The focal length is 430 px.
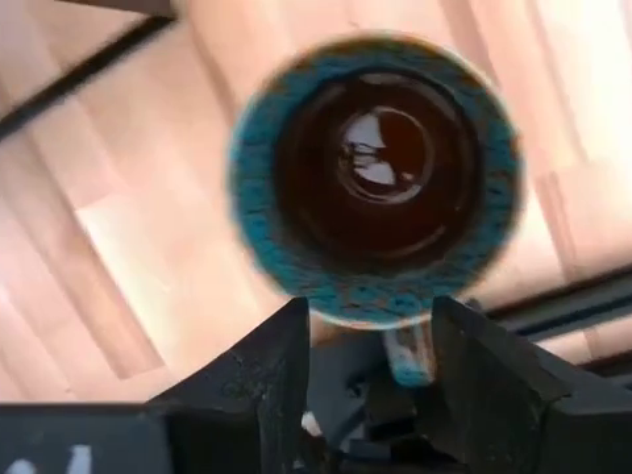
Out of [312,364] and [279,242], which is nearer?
[279,242]

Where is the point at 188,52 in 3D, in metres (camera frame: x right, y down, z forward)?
(-0.074, -0.108, 0.253)

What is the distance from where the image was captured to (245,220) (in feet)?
0.508

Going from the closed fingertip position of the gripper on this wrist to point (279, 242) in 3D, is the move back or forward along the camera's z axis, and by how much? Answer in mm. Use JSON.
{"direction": "forward", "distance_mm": 59}

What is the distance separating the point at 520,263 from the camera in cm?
25.4

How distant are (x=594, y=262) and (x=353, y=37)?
20.8cm

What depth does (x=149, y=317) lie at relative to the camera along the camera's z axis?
31.3 cm

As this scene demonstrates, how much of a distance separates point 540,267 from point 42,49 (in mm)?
334

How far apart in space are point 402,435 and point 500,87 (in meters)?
0.189

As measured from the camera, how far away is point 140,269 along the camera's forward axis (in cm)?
30.2

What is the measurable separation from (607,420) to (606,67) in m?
0.237

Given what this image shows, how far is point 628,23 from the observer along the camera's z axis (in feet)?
0.685

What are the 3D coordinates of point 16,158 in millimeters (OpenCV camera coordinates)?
(-202, -53, 295)

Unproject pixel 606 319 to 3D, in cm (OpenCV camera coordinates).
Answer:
(17.0, 4.8, 23.9)

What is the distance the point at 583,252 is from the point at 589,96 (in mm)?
88

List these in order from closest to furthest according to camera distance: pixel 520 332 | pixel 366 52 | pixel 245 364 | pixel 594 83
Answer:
1. pixel 245 364
2. pixel 366 52
3. pixel 594 83
4. pixel 520 332

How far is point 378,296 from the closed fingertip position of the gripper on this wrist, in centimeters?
5.6

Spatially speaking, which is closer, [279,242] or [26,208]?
[279,242]

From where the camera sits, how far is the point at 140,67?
0.854 ft

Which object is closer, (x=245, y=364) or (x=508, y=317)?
(x=245, y=364)

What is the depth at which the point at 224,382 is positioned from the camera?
0.065 metres

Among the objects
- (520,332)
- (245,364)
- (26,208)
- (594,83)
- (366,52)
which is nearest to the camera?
(245,364)

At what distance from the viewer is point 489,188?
145 mm

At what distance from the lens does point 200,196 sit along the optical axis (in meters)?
0.278

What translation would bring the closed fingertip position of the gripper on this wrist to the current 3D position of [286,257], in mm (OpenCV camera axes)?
(-27, -11, 58)

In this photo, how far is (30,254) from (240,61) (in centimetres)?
21.0

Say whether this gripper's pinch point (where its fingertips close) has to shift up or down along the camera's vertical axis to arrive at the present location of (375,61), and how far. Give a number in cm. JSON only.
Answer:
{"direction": "up", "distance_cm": 7.7}
